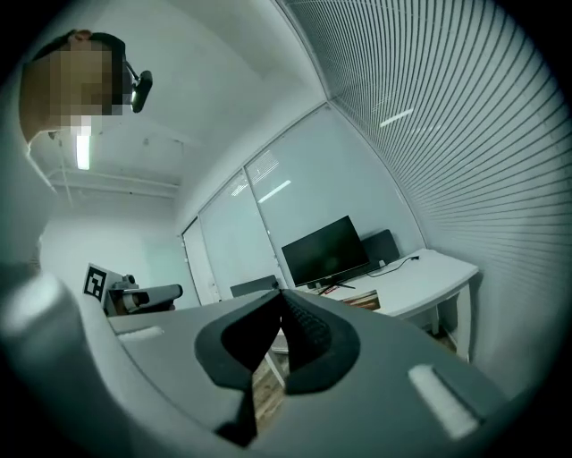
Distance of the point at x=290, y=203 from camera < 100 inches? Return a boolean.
true
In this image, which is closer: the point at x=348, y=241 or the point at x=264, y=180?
the point at x=348, y=241
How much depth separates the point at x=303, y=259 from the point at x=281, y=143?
11.4 inches
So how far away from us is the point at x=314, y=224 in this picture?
45.4 inches
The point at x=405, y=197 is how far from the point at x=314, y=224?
29.6 inches
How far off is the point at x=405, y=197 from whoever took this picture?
30.8 inches
